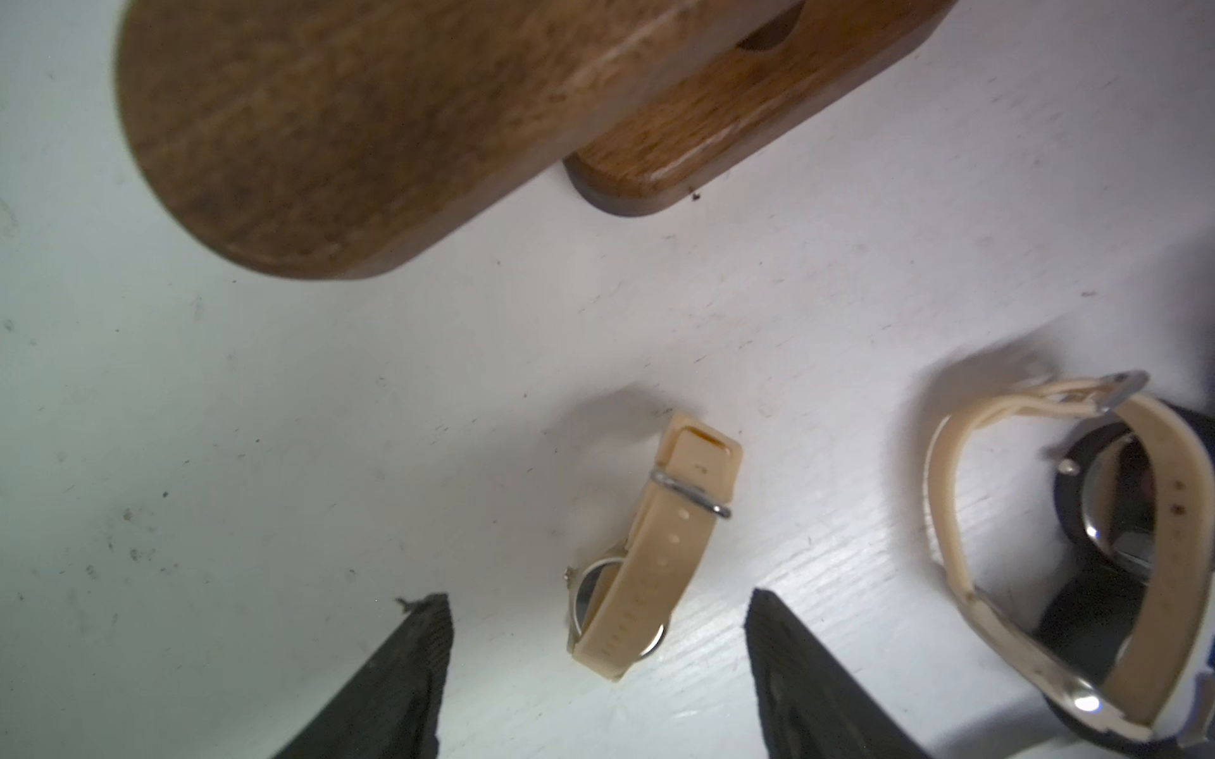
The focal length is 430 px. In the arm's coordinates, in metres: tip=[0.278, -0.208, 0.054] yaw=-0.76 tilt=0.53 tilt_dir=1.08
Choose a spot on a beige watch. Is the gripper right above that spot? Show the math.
Beige watch: at (638, 578)
Spot straight below the gripper: (606, 597)
Offset right in the picture: about 0.008 m
Offset up in the picture: about 0.006 m
Picture right, in the arm's axes = (cos(yaw), sin(yaw)) = (cos(-0.76), sin(-0.76)) = (0.725, -0.689)
Picture up, in the arm's axes = (-sin(yaw), cos(yaw)) = (0.689, 0.725)
Move = offset right * picture right + offset up * picture up = 0.008 * (0.725, -0.689) + 0.006 * (0.689, 0.725) = (0.010, -0.001) m
New position = tip + move = (0.278, -0.208) + (0.010, -0.001) = (0.288, -0.209) m
Length of the move = sqrt(0.010^2 + (-0.001)^2) = 0.010 m
Lined up (within 0.02 m)? 0.010 < 0.02, so yes
